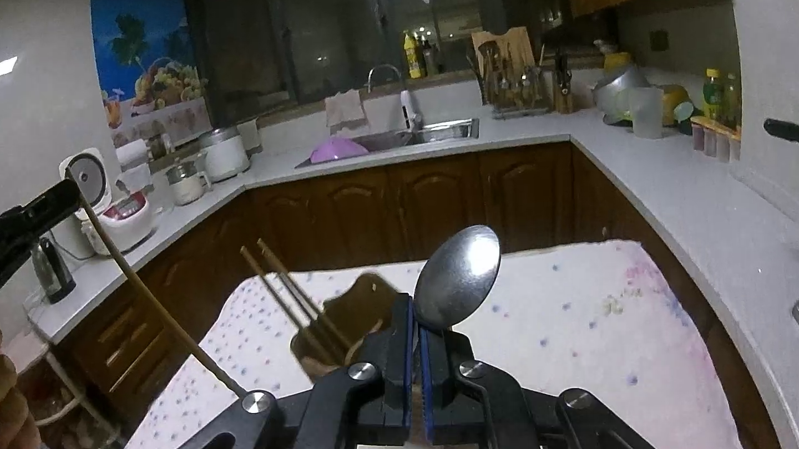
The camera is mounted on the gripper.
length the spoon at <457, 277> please 1.4 inches end to end.
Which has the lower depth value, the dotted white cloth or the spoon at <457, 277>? the spoon
